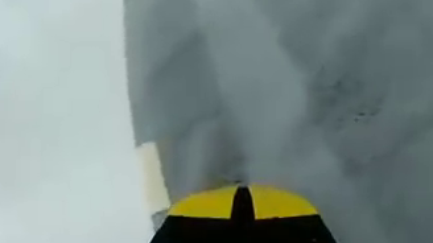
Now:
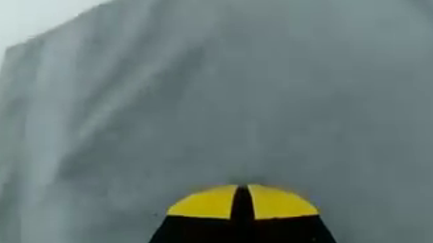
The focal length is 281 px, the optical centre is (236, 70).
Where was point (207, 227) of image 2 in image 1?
on the gripper
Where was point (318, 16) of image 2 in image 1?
out of view
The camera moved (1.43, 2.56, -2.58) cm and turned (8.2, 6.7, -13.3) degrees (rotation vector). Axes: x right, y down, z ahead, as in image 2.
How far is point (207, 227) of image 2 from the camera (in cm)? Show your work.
Match in image 1: it moves with the camera, so can't triangulate
Depth ≈ 7.7 cm
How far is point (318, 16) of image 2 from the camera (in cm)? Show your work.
Match in image 1: out of view, so can't triangulate
Depth ≈ 19.3 cm
